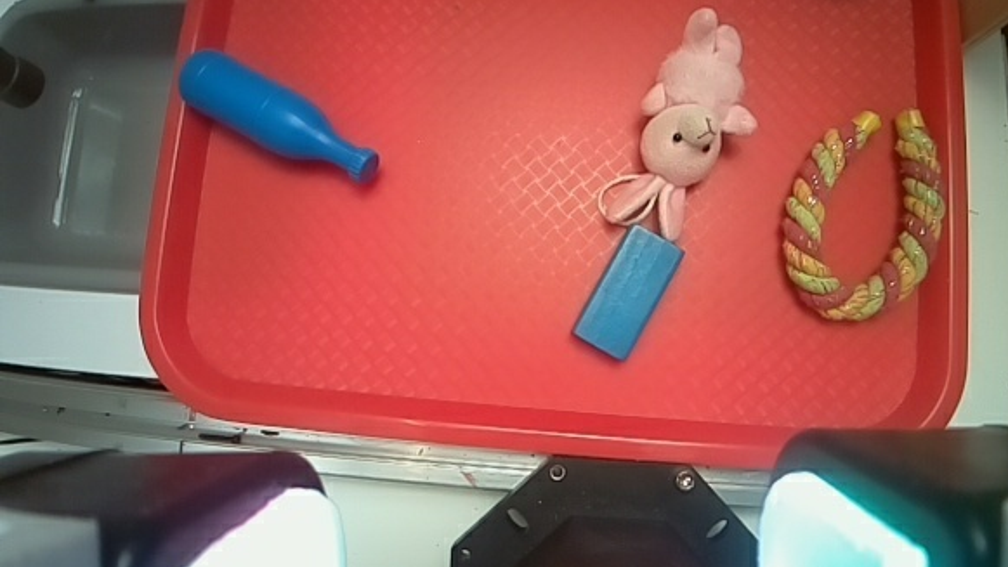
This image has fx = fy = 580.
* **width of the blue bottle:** 3.4 cm.
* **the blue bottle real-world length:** 12.5 cm.
